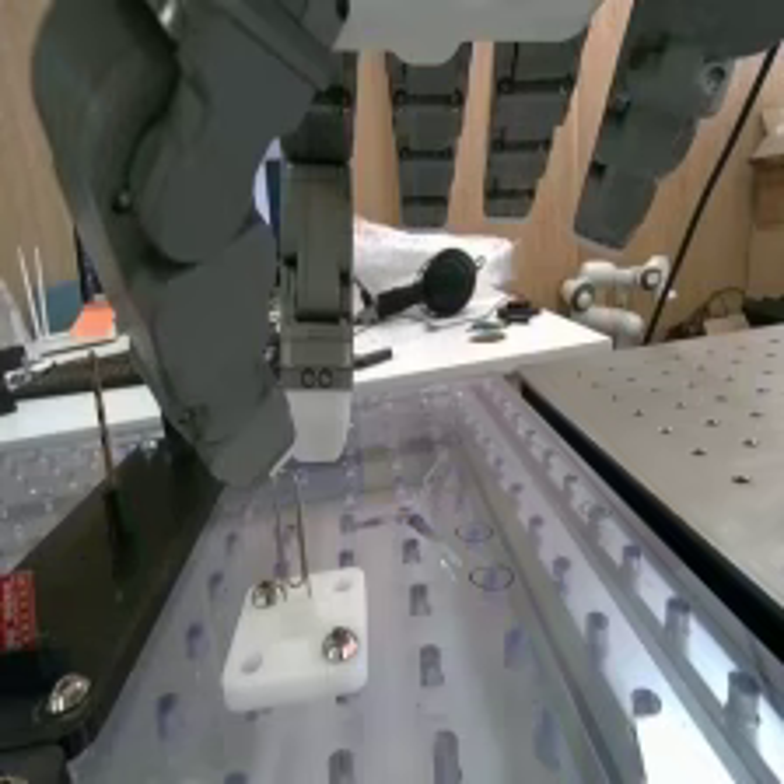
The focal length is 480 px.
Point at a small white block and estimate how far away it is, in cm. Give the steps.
Pixel: (274, 656)
Edge pixels: (230, 651), (364, 628)
Apparent size = √((364 − 230)² + (651 − 628)²) = 136 px
True size ≈ 3.9 cm
Distance from the camera = focal length × true size / apparent size = 480 × 3.9 / 136 = 13.8 cm
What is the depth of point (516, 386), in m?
0.360
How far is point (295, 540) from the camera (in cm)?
19.9
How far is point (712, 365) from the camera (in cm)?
32.2
